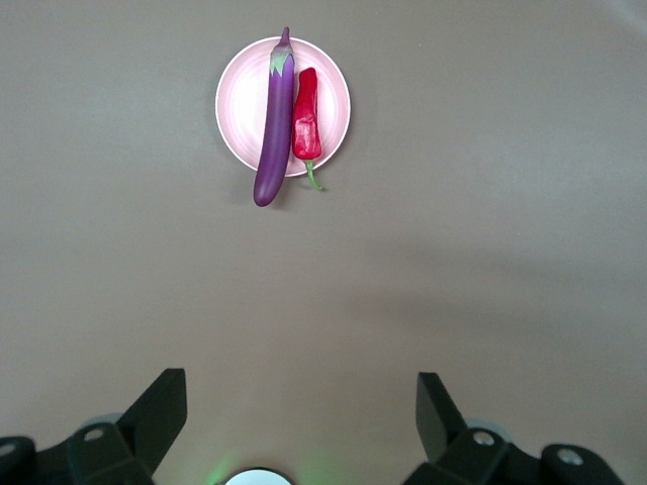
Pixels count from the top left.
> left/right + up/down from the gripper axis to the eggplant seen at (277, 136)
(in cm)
left 5.9 centimeters; up 18.1 centimeters
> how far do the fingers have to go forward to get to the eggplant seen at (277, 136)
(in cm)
39.9 centimeters
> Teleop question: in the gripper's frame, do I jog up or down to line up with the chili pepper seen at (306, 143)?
up
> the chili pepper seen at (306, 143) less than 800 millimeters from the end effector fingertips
yep
